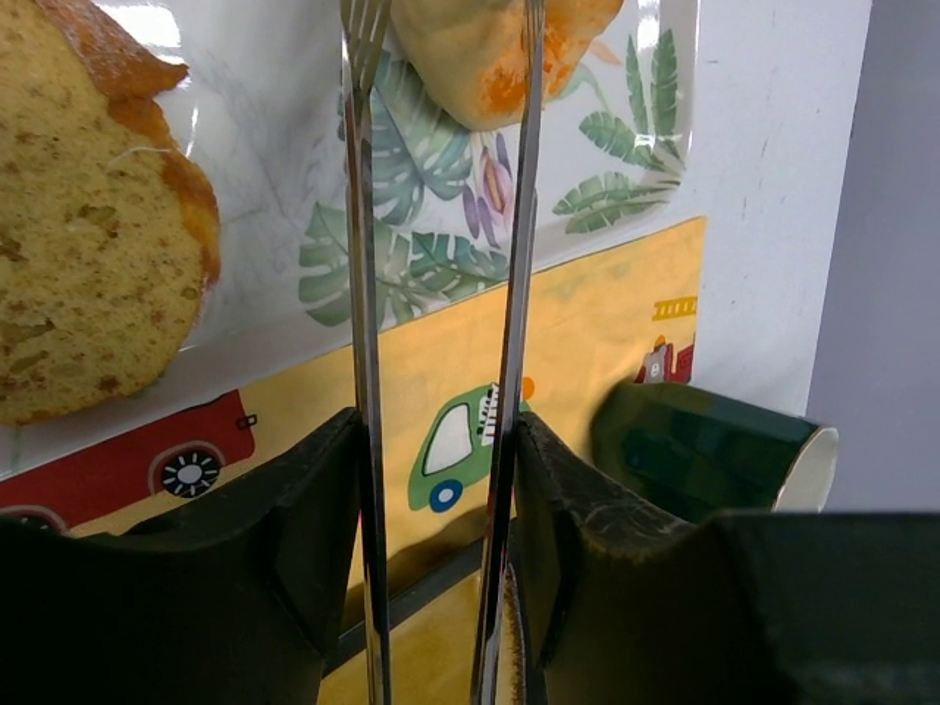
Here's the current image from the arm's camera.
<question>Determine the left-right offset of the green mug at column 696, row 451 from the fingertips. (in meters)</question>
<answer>Right: 0.126 meters.</answer>
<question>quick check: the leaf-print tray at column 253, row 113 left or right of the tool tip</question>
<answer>Left.</answer>
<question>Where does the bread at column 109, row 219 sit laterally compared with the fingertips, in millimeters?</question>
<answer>Left: 78 millimeters.</answer>
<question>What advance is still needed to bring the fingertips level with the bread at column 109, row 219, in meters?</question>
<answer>0.029 meters.</answer>
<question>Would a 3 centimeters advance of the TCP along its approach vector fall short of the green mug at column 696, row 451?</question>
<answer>Yes.</answer>
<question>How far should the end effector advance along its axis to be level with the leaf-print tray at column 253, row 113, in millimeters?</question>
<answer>83 millimeters.</answer>
